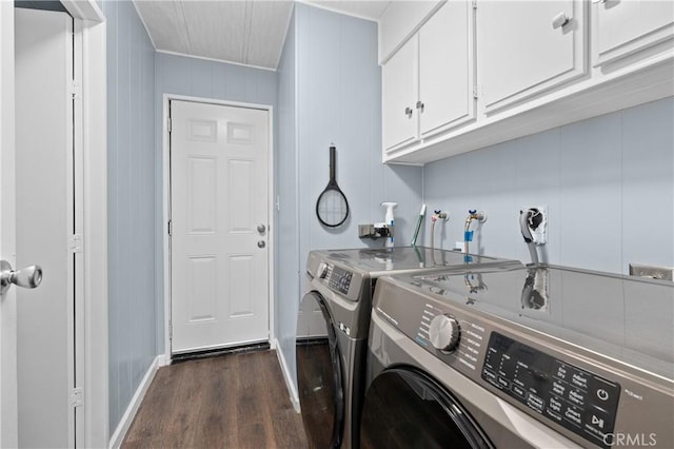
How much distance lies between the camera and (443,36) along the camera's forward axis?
49.7 inches

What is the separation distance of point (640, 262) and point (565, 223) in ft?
0.82

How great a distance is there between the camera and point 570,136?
43.5 inches

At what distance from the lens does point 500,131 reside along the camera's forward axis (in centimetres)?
119

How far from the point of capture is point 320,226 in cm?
173

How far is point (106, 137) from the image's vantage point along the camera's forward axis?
1.37m

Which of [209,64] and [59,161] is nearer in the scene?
[59,161]

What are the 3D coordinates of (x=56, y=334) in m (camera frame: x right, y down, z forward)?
(-1.17, 0.46, 1.24)

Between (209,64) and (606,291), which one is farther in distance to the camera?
(209,64)

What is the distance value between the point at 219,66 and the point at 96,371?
227cm

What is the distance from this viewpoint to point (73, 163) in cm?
128

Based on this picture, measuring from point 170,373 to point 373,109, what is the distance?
2350 millimetres

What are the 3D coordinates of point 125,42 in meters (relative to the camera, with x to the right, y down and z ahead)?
(-1.16, -1.00, 1.64)

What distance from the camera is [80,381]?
51.1 inches

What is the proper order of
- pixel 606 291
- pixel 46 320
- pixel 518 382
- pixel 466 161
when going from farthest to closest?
pixel 466 161, pixel 46 320, pixel 606 291, pixel 518 382

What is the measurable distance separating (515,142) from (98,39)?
6.23 ft

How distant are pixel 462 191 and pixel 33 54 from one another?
6.62 feet

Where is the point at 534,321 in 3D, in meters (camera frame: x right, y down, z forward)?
(0.32, 0.16, 0.49)

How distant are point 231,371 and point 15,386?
1582 millimetres

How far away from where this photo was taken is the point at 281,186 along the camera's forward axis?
2312 millimetres

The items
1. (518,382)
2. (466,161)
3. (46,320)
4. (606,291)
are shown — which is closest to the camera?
(518,382)

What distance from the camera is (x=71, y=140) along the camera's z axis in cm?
127

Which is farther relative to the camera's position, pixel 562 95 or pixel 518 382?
pixel 562 95
